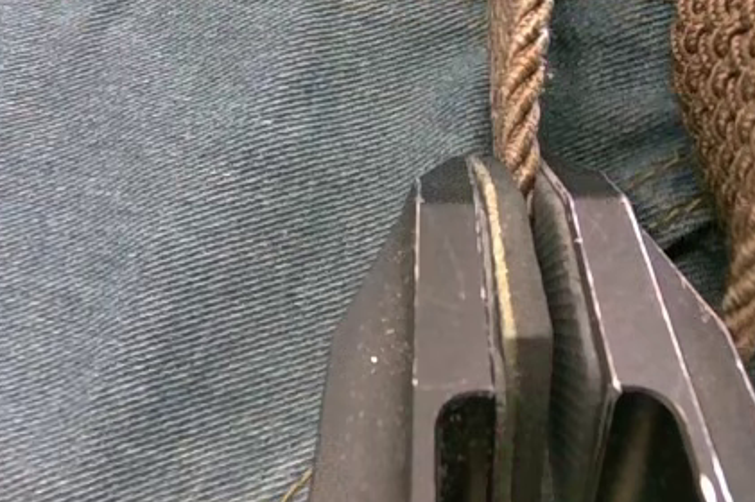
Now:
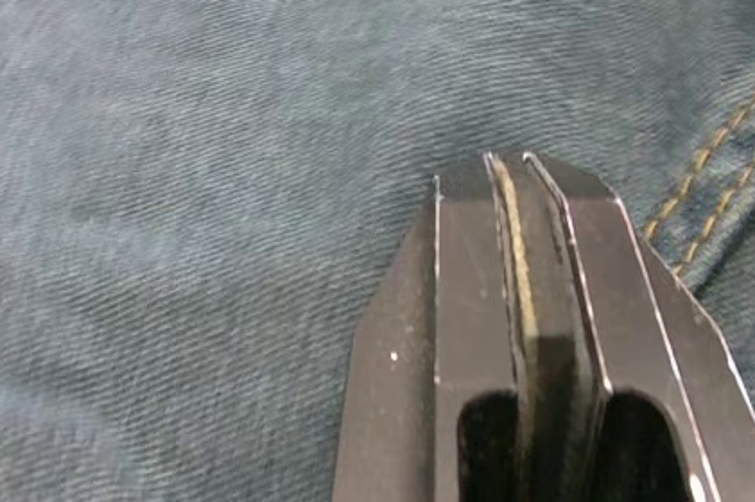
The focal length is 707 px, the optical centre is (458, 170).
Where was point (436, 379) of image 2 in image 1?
on the gripper
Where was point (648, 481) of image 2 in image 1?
on the gripper
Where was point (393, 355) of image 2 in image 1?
on the gripper
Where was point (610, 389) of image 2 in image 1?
on the gripper
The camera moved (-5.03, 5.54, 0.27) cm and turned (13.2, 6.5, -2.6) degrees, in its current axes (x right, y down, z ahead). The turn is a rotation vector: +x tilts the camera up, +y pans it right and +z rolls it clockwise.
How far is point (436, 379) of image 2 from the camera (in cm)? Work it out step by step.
Same point in image 1: it moves with the camera, so can't triangulate
Depth ≈ 5.7 cm
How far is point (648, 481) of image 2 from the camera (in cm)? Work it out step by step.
Same point in image 1: it moves with the camera, so can't triangulate
Depth ≈ 5.8 cm
